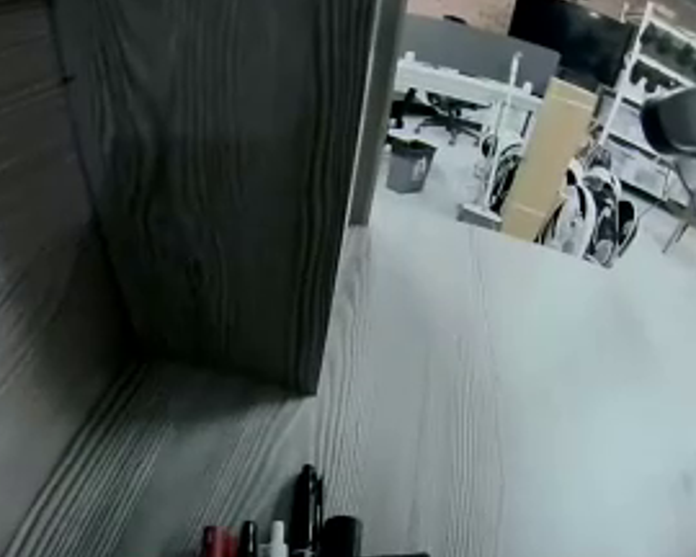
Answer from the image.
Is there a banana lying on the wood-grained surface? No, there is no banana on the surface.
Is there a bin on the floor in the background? Yes, a grey one.
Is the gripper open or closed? It isn't possible to tell, because no gripper jaws can be clearly made out in the photo.
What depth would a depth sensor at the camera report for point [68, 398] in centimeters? Point [68, 398] sits 17.2 cm from the camera.
